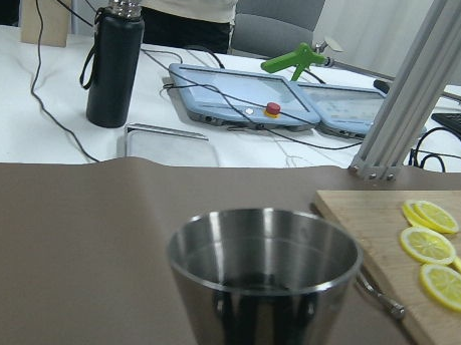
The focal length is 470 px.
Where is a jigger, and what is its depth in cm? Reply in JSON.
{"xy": [253, 328], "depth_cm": 20.2}
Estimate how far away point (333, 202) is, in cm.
55.2
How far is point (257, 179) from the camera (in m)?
0.581
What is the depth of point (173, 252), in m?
0.229
